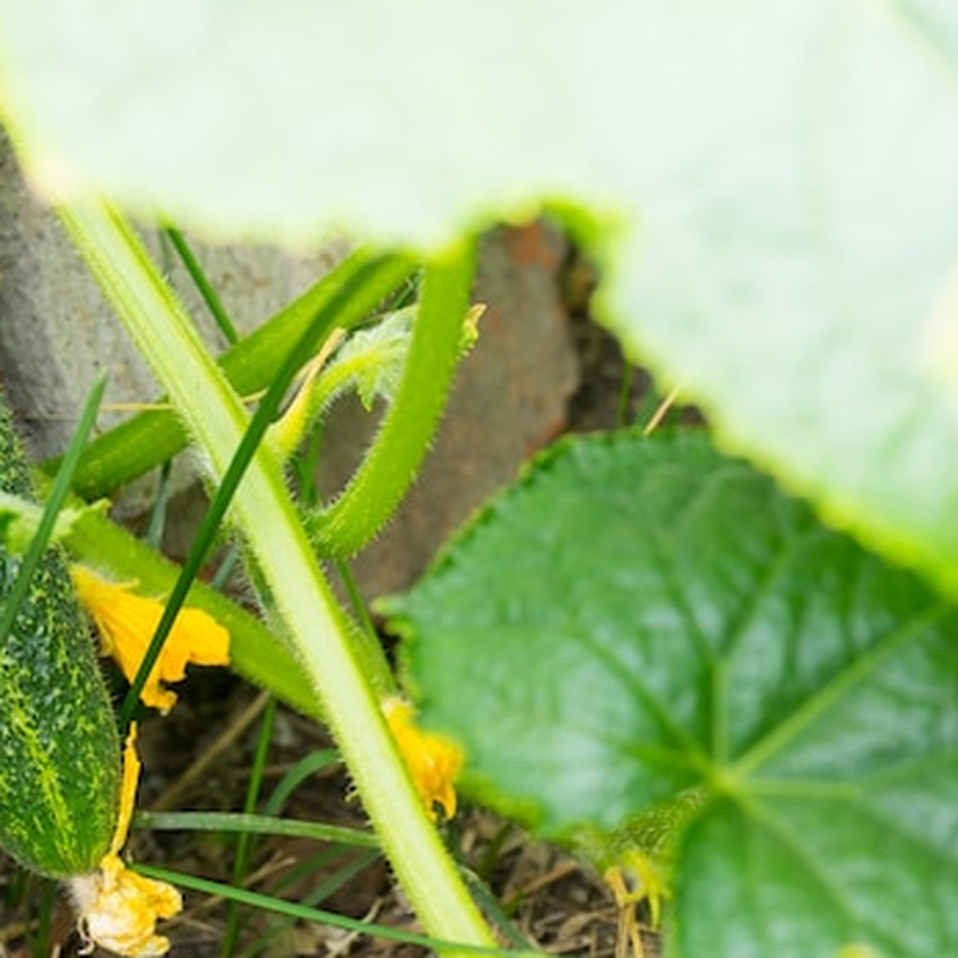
What would you say the width of the yellow cucumber flower at <125, 890> is?
Answer: 1.8 centimeters
Roughly how long would you say the yellow cucumber flower at <125, 890> is?
[a] 3.9 centimeters
[b] 8.2 centimeters
[c] 0.9 centimeters
[d] 1.9 centimeters
Answer: [a] 3.9 centimeters
Report the depth value at the yellow cucumber flower at <125, 890>.
[a] 23.8 centimeters
[b] 112.9 centimeters
[c] 51.8 centimeters
Answer: [c] 51.8 centimeters
